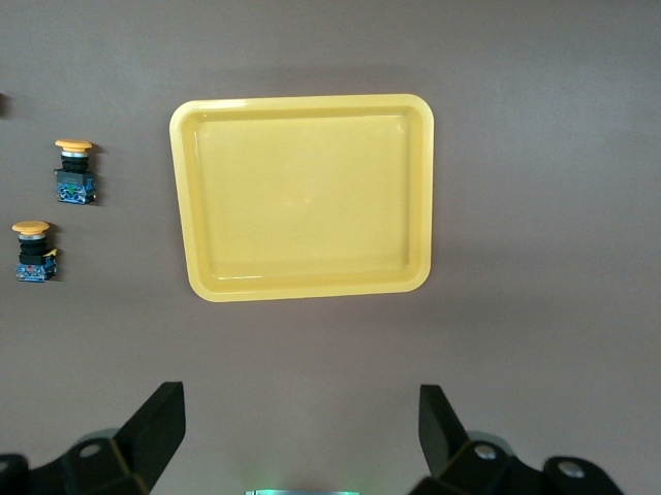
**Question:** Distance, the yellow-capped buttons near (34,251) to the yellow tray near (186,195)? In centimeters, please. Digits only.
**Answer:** 21.8

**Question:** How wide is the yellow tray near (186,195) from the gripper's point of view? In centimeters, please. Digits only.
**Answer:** 33.2

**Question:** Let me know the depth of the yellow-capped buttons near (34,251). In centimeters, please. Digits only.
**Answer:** 52.2

